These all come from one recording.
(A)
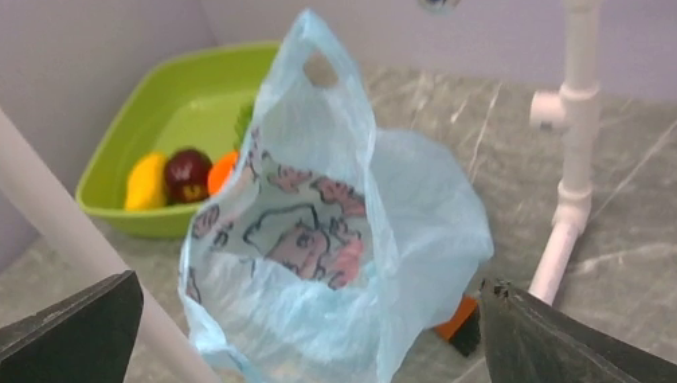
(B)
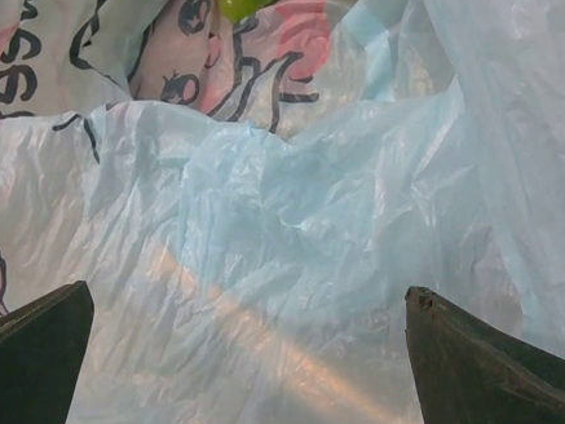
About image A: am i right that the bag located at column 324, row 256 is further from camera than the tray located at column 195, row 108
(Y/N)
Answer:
N.
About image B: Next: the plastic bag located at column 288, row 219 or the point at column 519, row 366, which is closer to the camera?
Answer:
point at column 519, row 366
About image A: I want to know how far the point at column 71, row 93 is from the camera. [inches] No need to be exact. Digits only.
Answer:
36
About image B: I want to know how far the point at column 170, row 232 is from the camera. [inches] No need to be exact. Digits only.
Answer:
9
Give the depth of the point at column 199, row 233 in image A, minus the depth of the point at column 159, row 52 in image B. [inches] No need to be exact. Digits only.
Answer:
12
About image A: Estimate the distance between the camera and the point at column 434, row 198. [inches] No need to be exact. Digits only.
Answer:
22
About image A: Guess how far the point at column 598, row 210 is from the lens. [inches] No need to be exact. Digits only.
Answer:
26
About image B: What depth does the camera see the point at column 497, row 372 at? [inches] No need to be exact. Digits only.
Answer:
4
